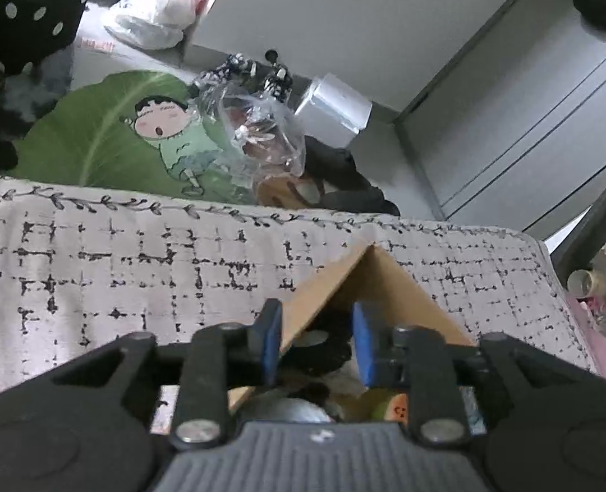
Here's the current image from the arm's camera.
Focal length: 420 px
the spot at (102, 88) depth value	0.931 m
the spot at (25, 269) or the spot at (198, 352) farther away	the spot at (25, 269)
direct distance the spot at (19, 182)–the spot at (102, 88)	0.819 m
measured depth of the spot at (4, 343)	0.201 m
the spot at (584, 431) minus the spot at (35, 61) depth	-0.758 m
